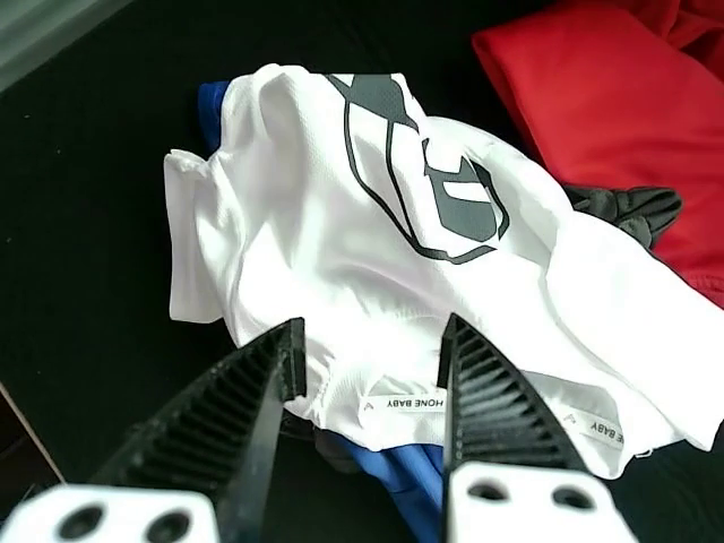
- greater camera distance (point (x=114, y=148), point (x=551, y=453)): Point (x=114, y=148).
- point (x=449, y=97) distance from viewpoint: 12 inches.
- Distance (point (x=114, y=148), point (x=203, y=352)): 7 inches.
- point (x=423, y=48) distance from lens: 13 inches.
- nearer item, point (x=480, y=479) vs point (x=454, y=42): Point (x=480, y=479).
